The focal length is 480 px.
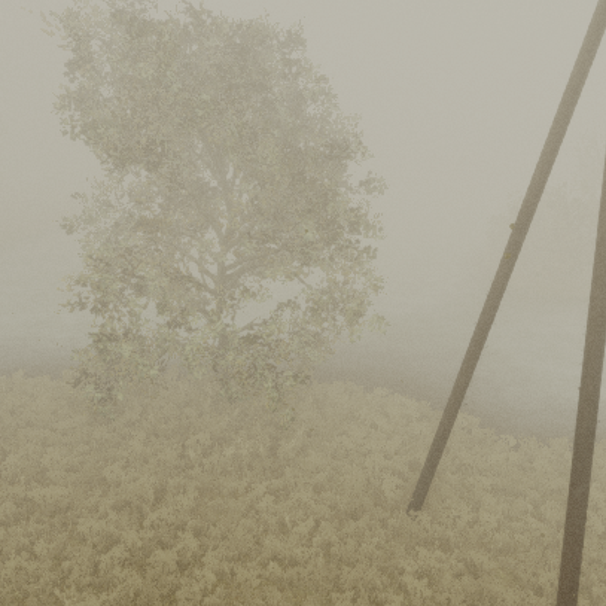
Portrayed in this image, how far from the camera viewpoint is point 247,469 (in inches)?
501

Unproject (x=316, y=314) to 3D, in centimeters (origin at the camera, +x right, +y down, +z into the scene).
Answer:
(42, 27, 1285)

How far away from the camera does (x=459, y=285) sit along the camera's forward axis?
3071cm

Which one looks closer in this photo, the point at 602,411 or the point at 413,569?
the point at 413,569

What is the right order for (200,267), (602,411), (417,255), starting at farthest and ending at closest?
(417,255) > (602,411) > (200,267)

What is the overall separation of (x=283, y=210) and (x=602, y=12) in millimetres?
8716

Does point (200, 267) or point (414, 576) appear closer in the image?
point (414, 576)

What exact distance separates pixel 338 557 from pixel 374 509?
4.46ft

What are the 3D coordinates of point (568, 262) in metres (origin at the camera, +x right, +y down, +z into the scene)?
(16.66, -2.57, 28.49)

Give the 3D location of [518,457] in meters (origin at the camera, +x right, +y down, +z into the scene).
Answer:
(5.80, 4.08, 12.68)

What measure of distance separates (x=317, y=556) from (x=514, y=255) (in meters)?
7.14

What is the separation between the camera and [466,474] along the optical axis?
12378 mm

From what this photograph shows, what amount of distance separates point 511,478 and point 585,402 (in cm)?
600

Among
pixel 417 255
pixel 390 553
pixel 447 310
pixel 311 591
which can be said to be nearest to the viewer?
pixel 311 591

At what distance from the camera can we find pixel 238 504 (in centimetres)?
1101

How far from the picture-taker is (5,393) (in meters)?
15.6

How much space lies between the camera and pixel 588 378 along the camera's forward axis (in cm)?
651

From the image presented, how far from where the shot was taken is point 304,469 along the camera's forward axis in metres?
12.0

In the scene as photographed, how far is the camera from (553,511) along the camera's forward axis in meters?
10.8

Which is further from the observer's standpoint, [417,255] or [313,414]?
[417,255]

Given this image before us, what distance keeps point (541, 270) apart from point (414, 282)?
8.47 meters
